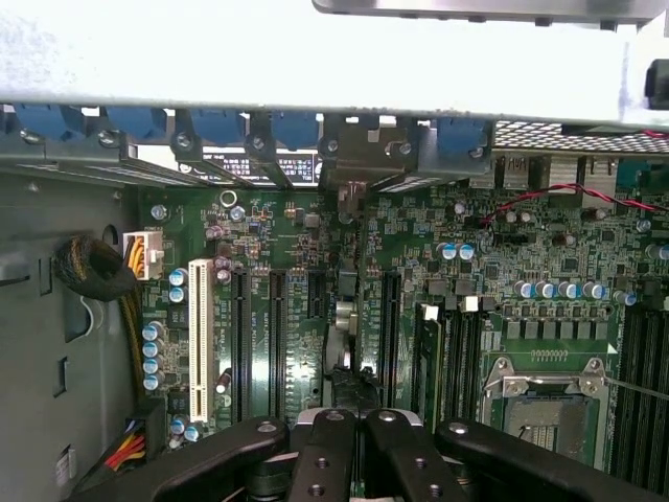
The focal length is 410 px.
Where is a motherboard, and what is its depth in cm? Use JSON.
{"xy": [482, 313], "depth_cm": 22.0}
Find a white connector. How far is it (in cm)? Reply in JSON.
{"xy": [201, 269], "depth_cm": 21.1}
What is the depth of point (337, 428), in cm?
10.0
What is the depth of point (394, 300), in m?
0.23
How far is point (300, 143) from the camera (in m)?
0.11
